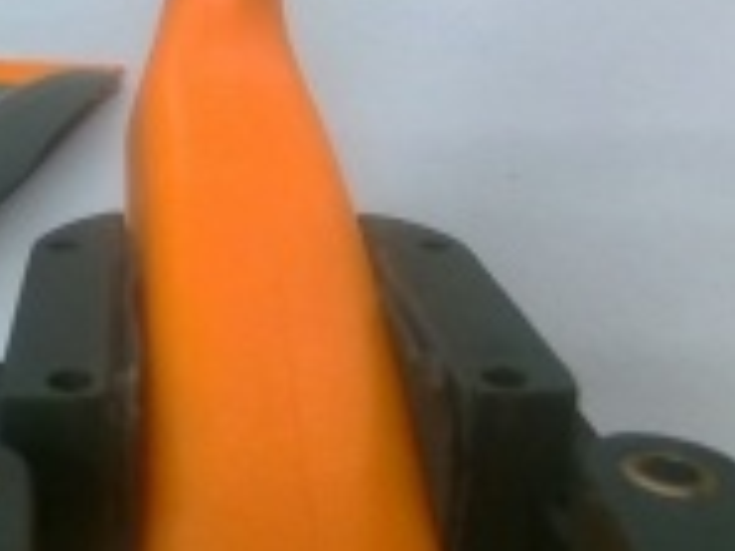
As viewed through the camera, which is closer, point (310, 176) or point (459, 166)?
point (310, 176)

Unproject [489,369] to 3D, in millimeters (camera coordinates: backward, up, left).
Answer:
(-80, -7, -8)

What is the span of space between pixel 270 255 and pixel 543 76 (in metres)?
0.139

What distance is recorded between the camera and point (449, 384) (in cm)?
8.0

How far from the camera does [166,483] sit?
78mm

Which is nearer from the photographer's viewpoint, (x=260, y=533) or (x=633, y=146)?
(x=260, y=533)

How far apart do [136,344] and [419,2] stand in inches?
7.06

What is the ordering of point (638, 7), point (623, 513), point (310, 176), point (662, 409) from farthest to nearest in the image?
point (638, 7)
point (662, 409)
point (310, 176)
point (623, 513)

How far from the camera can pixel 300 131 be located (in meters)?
0.101

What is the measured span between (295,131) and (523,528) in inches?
1.62

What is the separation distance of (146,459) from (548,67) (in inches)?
6.30

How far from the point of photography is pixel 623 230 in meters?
0.184

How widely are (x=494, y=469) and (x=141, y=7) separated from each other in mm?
224

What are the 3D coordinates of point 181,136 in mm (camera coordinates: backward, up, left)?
(-98, 13, 17)

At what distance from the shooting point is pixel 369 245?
0.333 feet

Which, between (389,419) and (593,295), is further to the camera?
(593,295)

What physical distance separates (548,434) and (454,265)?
0.074 feet

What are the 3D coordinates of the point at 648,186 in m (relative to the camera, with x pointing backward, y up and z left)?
(-0.191, 0.015, -0.045)

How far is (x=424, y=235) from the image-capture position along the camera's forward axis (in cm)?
10.4

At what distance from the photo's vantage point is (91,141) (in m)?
0.232

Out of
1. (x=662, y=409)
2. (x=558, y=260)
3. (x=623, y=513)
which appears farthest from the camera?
(x=558, y=260)

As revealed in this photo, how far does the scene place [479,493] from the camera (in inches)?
3.11

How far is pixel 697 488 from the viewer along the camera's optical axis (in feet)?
0.239
